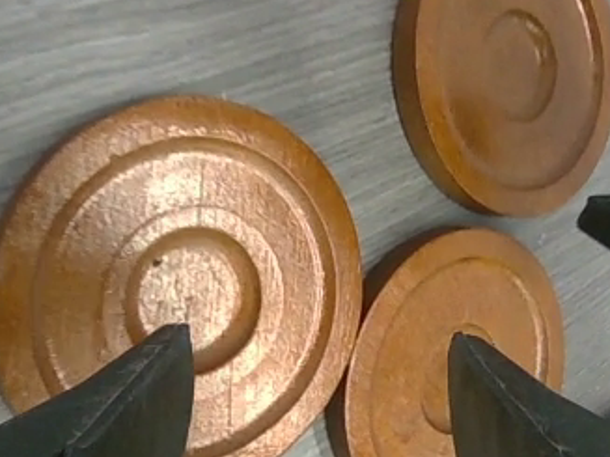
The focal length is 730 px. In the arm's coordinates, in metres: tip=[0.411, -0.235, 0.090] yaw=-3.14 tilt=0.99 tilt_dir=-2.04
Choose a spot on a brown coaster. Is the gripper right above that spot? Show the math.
Brown coaster: pixel (185, 209)
Going straight down, the gripper lands at: (185, 310)
Error right in the picture: about -0.002 m
Error up in the picture: about 0.027 m
Picture right, in the arm's axes = (cos(yaw), sin(yaw)) = (cos(-3.14), sin(-3.14)) = (-1.000, -0.002)
Picture up, in the arm's axes = (-sin(yaw), cos(yaw)) = (0.002, -1.000)
Move = error right * picture right + error up * picture up = -0.002 * (-1.000, -0.002) + 0.027 * (0.002, -1.000) = (0.002, -0.027) m
Goal = tip + move = (0.411, -0.235) + (0.002, -0.027) = (0.413, -0.262) m
Length of the move = sqrt(0.002^2 + (-0.027)^2) = 0.027 m
Lined up (within 0.02 m)? 0.027 >= 0.02, so no
